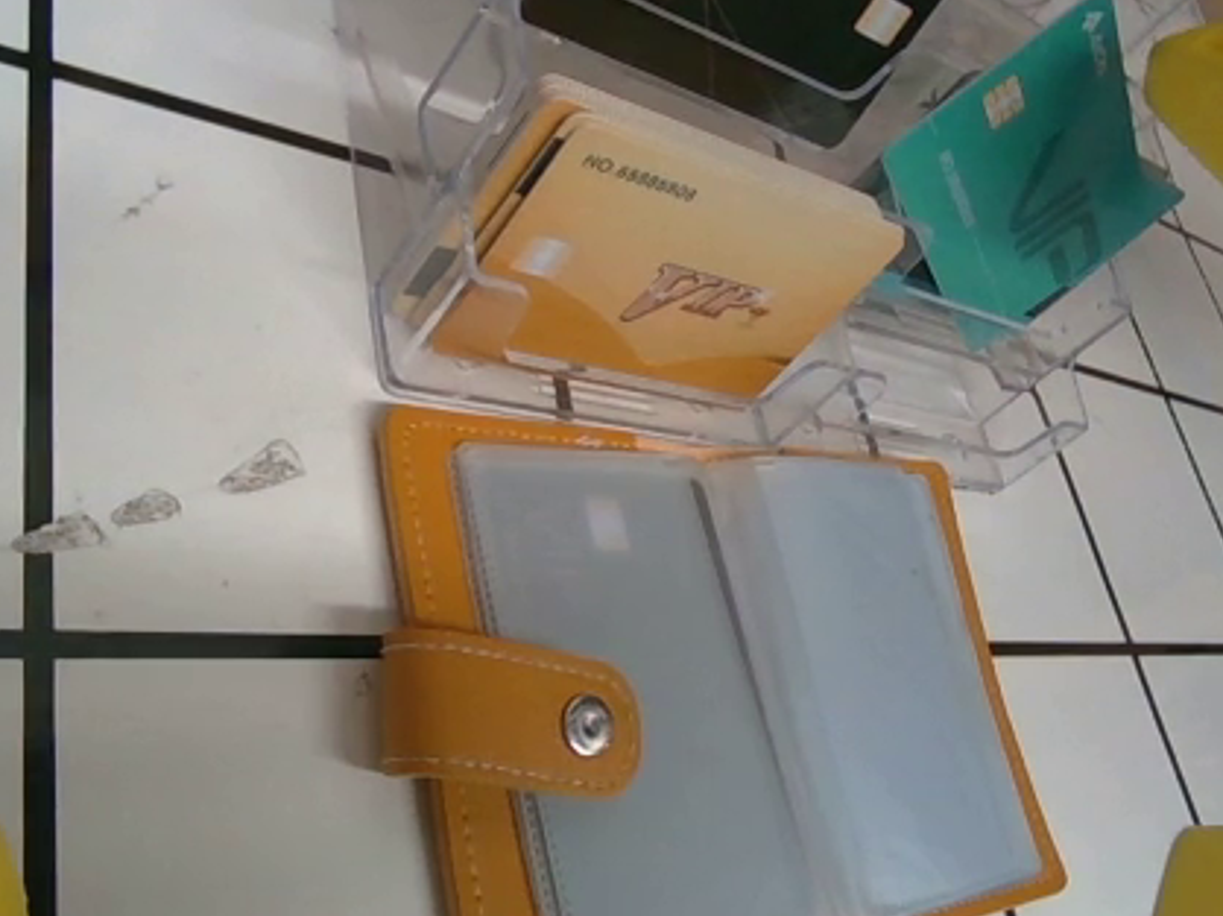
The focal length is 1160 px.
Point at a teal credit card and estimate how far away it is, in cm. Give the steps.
Pixel: (1025, 185)
Edge pixels: (926, 256), (1127, 105)
Apparent span = sqrt((1127 - 926)^2 + (256 - 105)^2) = 251 px
Actual span: about 5.2 cm
Depth = focal length * actual span / apparent span = 1160 * 5.2 / 251 = 24.0 cm
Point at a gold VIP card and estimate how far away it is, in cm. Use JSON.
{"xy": [648, 247], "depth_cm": 21.0}
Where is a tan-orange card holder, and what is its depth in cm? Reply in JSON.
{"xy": [478, 706], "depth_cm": 16.9}
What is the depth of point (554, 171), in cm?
18.8
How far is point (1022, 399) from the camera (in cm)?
35.7
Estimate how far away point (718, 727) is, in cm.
20.8
